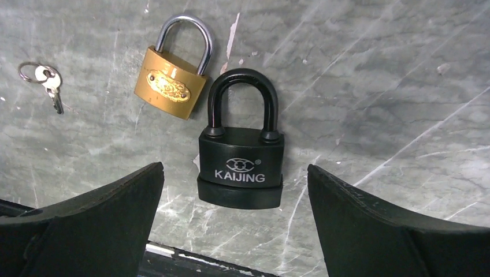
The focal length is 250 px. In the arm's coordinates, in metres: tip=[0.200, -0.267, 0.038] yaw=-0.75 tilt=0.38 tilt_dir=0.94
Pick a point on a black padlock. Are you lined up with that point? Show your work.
Black padlock: at (241, 164)
Going straight down, the gripper lands at: (234, 167)
Gap right in the picture: about 0.004 m
Gap up in the picture: about 0.003 m
Picture right, in the arm's axes = (cos(yaw), sin(yaw)) = (cos(-0.75), sin(-0.75)) = (0.732, -0.682)
Picture up, in the arm's axes = (-sin(yaw), cos(yaw)) = (0.682, 0.732)
Move = gap right * picture right + gap up * picture up = 0.004 * (0.732, -0.682) + 0.003 * (0.682, 0.732) = (0.005, -0.001) m
Goal = tip + move = (0.200, -0.267) + (0.005, -0.001) = (0.205, -0.268) m
Length of the move = sqrt(0.005^2 + (-0.001)^2) = 0.005 m
Lined up (within 0.02 m)? 0.005 < 0.02, so yes
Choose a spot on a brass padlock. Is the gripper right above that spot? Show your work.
Brass padlock: at (170, 83)
Going straight down, the gripper lands at: (234, 167)
Gap right in the picture: about -0.038 m
Gap up in the picture: about 0.047 m
Picture right, in the arm's axes = (cos(yaw), sin(yaw)) = (cos(-0.75), sin(-0.75)) = (0.732, -0.682)
Picture up, in the arm's axes = (-sin(yaw), cos(yaw)) = (0.682, 0.732)
Move = gap right * picture right + gap up * picture up = -0.038 * (0.732, -0.682) + 0.047 * (0.682, 0.732) = (0.004, 0.060) m
Goal = tip + move = (0.200, -0.267) + (0.004, 0.060) = (0.204, -0.207) m
Length of the move = sqrt(0.004^2 + 0.060^2) = 0.060 m
Lined up (within 0.02 m)? 0.060 >= 0.02, so no
